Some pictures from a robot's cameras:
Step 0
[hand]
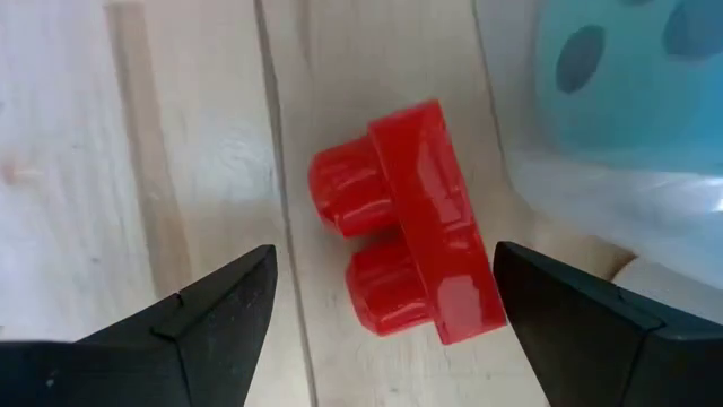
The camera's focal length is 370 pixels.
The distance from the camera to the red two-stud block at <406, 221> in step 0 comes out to 4 inches.
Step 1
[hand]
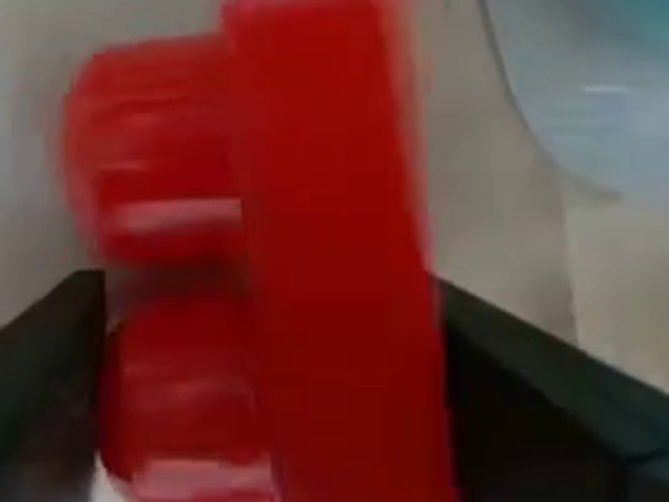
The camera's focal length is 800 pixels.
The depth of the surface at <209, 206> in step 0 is 5 inches.
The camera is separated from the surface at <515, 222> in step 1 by 5 inches.
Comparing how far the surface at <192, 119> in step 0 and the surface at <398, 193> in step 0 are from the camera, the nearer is the surface at <398, 193> in step 0.
